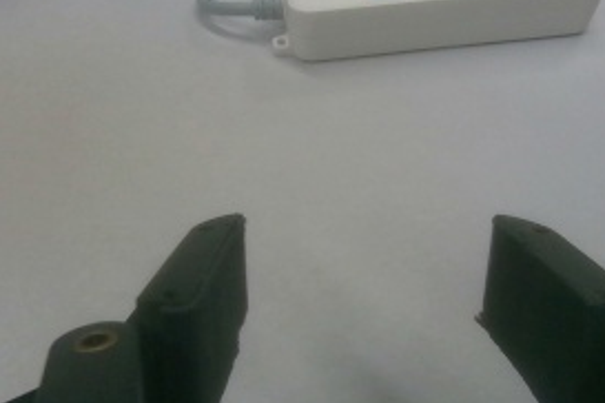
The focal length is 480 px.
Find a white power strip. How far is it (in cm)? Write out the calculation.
Position in the image: (373, 1)
Opposite edges: (284, 5), (597, 5)
Span in pixels = 597 - 284 = 313 px
True span ≈ 16.4 cm
Depth = focal length * true span / span in pixels = 480 * 16.4 / 313 = 25.2 cm
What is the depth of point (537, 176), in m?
0.197
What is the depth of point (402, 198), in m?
0.190
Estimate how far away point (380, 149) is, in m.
0.209
